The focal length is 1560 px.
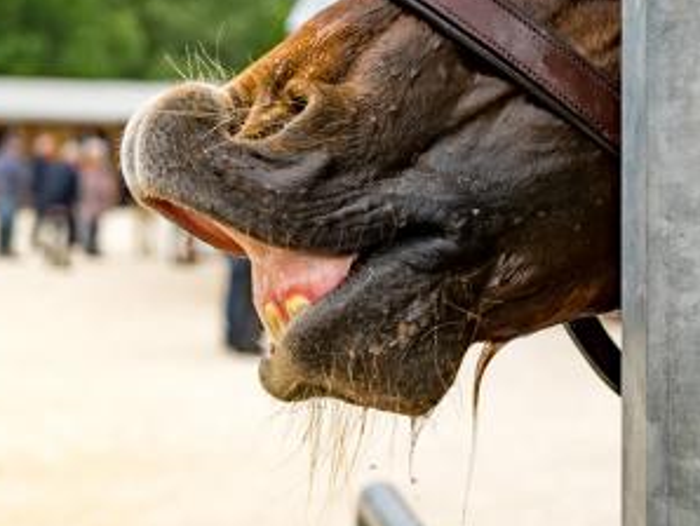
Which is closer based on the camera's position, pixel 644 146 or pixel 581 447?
pixel 644 146

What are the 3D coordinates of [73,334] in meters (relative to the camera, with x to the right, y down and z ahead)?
(-2.26, 0.59, 12.72)

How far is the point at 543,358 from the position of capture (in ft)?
37.6

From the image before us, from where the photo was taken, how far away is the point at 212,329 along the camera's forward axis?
13079mm

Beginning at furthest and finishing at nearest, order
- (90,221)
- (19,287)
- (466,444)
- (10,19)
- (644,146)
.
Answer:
1. (10,19)
2. (90,221)
3. (19,287)
4. (466,444)
5. (644,146)

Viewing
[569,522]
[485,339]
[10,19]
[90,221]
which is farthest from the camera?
[10,19]

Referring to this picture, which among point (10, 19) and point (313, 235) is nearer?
point (313, 235)

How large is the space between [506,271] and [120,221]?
3356 centimetres

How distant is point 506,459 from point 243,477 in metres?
1.28

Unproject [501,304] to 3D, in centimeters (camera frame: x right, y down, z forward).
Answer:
(12, 3, 127)

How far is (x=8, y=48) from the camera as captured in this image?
45982 millimetres

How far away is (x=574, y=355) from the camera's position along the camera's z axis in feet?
38.6

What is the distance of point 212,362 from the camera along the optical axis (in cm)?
1095

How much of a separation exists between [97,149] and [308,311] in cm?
2357

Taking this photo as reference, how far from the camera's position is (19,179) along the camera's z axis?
2219 centimetres

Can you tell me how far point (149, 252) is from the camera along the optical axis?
22593mm

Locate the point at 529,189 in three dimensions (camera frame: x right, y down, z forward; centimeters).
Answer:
(14, -6, 124)

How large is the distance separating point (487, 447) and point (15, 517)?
8.27ft

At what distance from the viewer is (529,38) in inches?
48.9

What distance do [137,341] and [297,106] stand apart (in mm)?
11134

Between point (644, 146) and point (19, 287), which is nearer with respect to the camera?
point (644, 146)

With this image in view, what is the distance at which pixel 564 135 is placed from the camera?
49.0 inches

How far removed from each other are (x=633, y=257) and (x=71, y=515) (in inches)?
217
